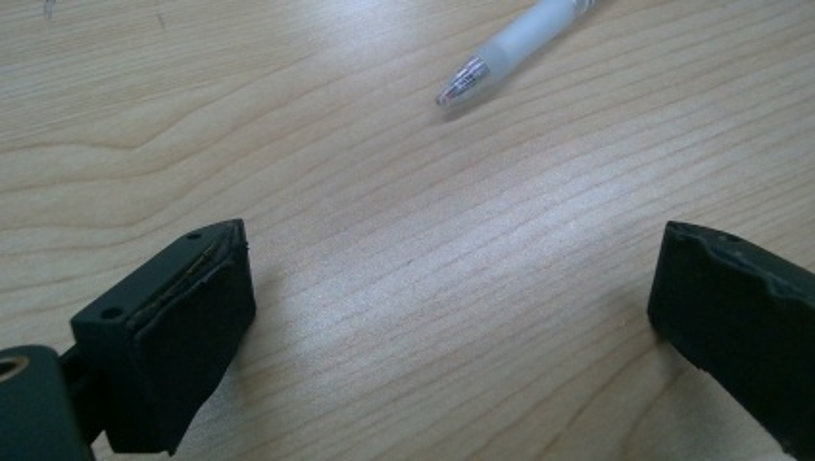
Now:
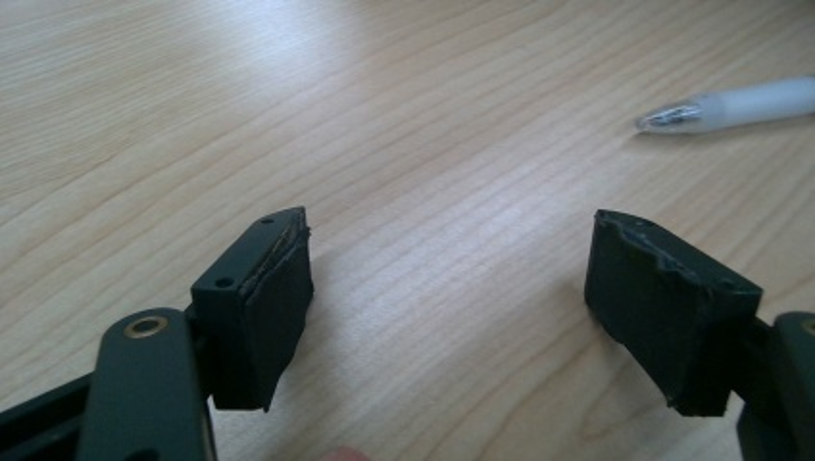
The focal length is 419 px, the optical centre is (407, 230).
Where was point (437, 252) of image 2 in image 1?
[629, 190]
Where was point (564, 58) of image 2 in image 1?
[771, 21]
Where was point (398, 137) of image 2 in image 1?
[591, 76]
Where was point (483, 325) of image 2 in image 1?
hidden
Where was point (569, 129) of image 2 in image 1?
[774, 94]
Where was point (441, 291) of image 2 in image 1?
[633, 226]
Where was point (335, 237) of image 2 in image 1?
[527, 159]
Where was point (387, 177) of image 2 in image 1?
[579, 112]
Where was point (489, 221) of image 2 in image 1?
[683, 170]
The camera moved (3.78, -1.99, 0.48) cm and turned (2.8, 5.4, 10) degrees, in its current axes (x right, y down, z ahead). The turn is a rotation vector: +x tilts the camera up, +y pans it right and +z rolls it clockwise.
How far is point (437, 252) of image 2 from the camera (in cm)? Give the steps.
Same point in image 1: (629, 190)
Lens distortion: small
With the camera's turn undone = (629, 190) rotated by (-2.8, -5.4, -10) degrees = (572, 179)
Shift in x = 572 − 437 = 135 px
Pixels from centre = 572 − 407 = 165 px
Depth = (focal length × move right − pixels from centre × move ahead) ÷ shift = (419 × 3.78 − 165 × 0.48) ÷ 135 = (1583.82 − 79.2) ÷ 135 = 1504.62 ÷ 135 = 11.1 cm
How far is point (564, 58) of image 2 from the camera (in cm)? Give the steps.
Same point in image 1: (771, 21)
Lens distortion: small
With the camera's turn undone = (771, 21) rotated by (-2.8, -5.4, -10) degrees = (664, 8)
Shift in x = 664 − 564 = 100 px
Pixels from centre = 664 − 407 = 257 px
Depth = (focal length × move right − pixels from centre × move ahead) ÷ shift = (419 × 3.78 − 257 × 0.48) ÷ 100 = (1583.82 − 123.36) ÷ 100 = 1460.46 ÷ 100 = 14.6 cm
